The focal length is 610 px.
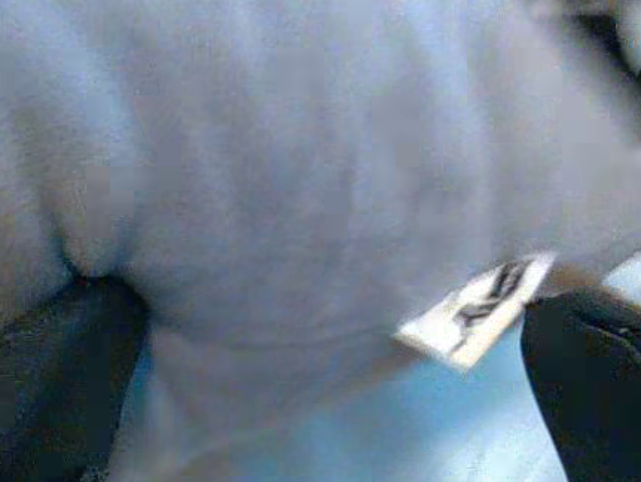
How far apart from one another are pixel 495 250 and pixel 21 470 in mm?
87

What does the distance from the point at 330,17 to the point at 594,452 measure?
74 mm

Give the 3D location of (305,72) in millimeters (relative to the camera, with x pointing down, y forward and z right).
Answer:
(-25, 94, -2)

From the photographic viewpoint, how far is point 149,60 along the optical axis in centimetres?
8.2

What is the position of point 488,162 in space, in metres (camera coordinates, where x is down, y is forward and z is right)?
(-0.014, 0.113, 0.030)

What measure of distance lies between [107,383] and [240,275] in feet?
0.08

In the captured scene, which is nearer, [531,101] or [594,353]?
[594,353]

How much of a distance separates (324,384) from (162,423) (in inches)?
1.26

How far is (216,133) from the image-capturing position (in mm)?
86

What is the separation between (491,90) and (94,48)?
70mm

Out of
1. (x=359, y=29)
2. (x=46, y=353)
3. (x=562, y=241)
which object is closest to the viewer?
(x=46, y=353)

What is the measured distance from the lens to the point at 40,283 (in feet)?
0.27

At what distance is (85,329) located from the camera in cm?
7.4

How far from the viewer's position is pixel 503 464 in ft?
0.84

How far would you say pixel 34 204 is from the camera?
7.9 centimetres

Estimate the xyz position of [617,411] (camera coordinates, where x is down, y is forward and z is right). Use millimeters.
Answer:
(21, 78, 37)

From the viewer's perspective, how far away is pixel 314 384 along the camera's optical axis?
0.12 metres

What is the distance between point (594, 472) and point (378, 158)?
0.181 ft

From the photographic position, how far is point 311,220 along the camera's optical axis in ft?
0.32

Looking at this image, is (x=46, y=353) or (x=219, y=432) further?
(x=219, y=432)

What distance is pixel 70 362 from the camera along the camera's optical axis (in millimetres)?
70

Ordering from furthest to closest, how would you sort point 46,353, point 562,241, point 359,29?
point 562,241, point 359,29, point 46,353
